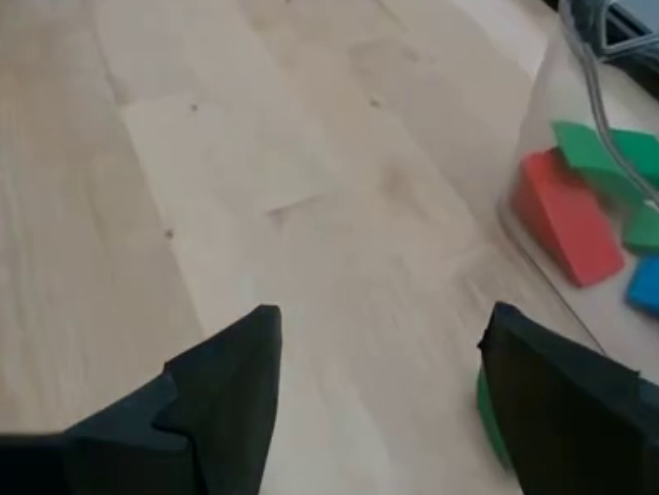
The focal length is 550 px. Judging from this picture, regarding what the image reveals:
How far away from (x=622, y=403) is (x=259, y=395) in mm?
51

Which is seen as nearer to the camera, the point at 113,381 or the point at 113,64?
the point at 113,381

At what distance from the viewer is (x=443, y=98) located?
0.319 metres

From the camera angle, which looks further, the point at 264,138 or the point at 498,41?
the point at 498,41

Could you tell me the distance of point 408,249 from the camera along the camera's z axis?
10.14 inches

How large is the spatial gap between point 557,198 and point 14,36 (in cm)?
32.3

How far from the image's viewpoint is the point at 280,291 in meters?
0.240

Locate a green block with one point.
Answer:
(483,413)

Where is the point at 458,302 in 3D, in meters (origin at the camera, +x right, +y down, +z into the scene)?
(0.057, 0.024, 0.243)

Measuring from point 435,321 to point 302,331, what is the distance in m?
0.057

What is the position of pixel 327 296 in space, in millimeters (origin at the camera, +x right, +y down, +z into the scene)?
(-1, 21, 241)

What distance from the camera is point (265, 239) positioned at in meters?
0.255

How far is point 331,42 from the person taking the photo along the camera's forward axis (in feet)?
1.121

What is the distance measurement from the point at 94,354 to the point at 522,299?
0.602 ft

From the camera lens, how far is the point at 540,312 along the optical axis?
0.243 m

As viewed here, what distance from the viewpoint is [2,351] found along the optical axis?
21.7 centimetres

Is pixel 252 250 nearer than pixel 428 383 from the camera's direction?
No

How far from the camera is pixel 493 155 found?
0.970 feet
